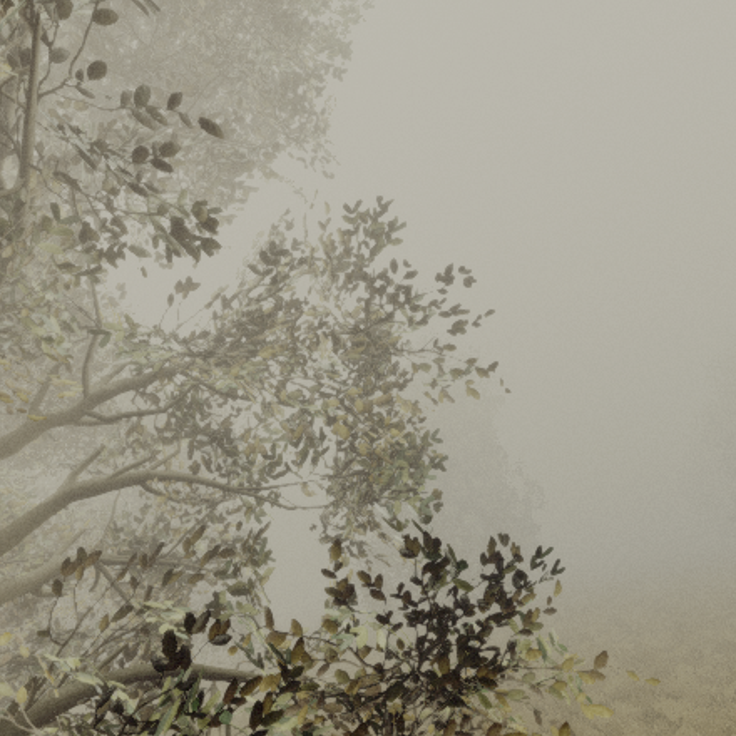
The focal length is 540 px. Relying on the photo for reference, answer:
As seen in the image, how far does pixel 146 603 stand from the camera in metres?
5.31

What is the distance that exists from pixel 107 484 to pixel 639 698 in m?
13.0

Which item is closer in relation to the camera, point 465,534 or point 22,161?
point 22,161

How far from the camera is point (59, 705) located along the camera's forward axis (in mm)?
4886

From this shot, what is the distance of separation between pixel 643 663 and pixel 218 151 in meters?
16.6

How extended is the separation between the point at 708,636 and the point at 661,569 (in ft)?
96.3

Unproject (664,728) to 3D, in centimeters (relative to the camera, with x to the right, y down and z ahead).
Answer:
(575, 695, 1139)

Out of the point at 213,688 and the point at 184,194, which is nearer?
the point at 184,194

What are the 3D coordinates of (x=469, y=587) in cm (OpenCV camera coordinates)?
(77, 168, 438)

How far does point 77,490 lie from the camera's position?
6132mm

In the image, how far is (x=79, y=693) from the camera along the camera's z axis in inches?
195

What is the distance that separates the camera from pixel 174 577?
18.6 ft

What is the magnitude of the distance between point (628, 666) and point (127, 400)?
21.1m

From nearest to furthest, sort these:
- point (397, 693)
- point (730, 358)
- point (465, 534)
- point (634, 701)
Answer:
point (397, 693) < point (634, 701) < point (465, 534) < point (730, 358)

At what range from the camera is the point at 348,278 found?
6116mm

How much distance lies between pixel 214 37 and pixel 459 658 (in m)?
8.06

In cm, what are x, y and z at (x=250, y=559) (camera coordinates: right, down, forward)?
(-131, 205, 600)

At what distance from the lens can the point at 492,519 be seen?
3279cm

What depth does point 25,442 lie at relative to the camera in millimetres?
6084

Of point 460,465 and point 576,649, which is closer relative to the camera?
point 576,649

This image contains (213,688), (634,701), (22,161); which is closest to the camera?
(22,161)

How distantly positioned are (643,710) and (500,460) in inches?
970

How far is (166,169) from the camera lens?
12.3 ft
